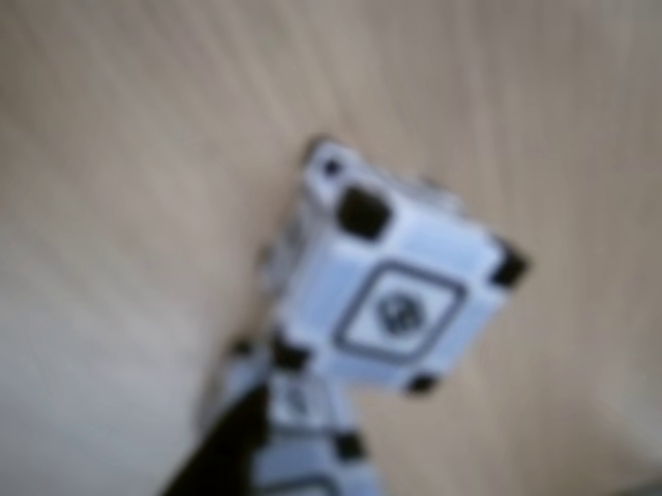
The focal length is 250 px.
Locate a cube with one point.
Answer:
(398,284)

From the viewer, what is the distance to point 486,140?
0.099 m

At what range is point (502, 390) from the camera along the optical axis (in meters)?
0.143

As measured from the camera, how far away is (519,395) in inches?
5.61

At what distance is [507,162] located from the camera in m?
0.102

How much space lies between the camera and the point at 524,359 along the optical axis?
13.4 centimetres

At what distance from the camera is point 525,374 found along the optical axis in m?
0.137
